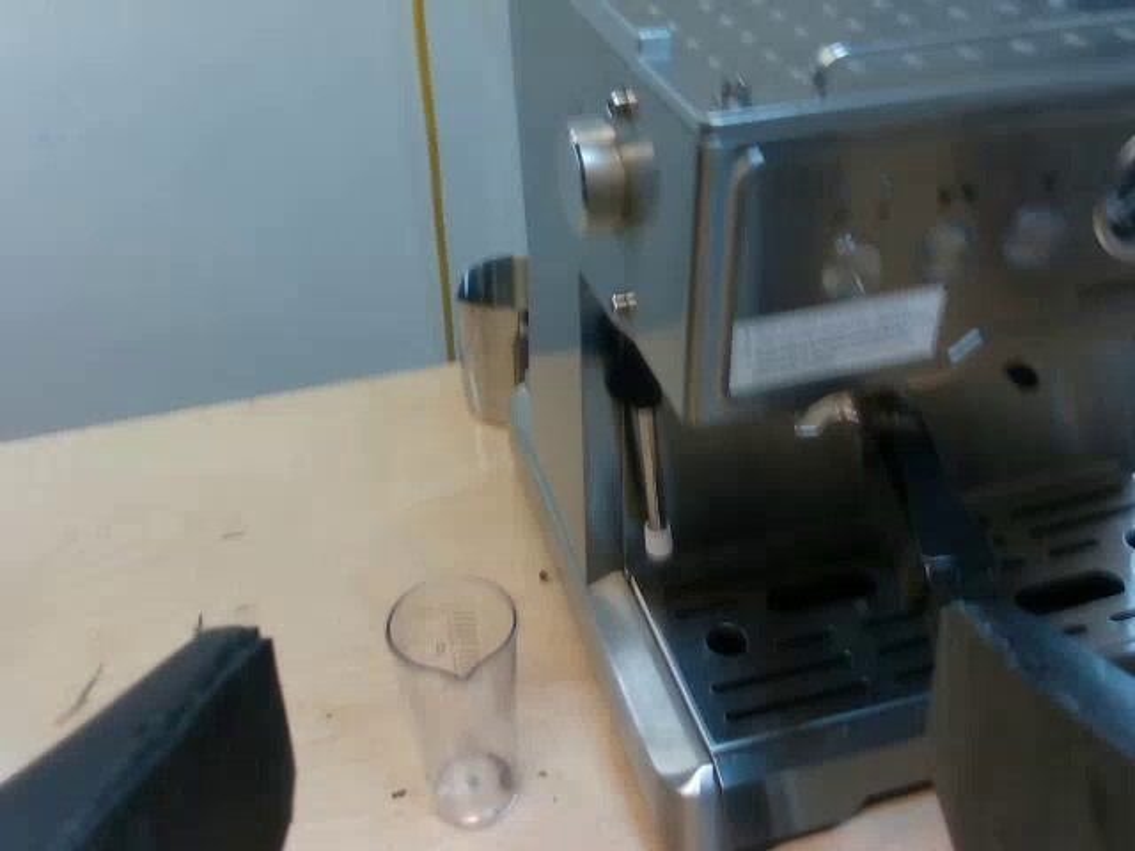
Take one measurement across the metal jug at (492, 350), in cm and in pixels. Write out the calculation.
True size ≈ 10.7 cm
Edge pixels: (492, 257), (492, 422)
Size in the image = 422 − 257 = 165 px
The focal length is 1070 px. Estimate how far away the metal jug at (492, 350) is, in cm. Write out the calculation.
Distance from the camera = focal length × true size ÷ size in the image = 1070 × 10.7 ÷ 165 = 69.4 cm
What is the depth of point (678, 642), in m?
0.481
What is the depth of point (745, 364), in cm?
32.2
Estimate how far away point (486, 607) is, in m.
0.438
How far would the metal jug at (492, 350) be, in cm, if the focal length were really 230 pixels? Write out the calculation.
Distance from the camera = focal length × true size ÷ size in the image = 230 × 10.7 ÷ 165 = 14.9 cm
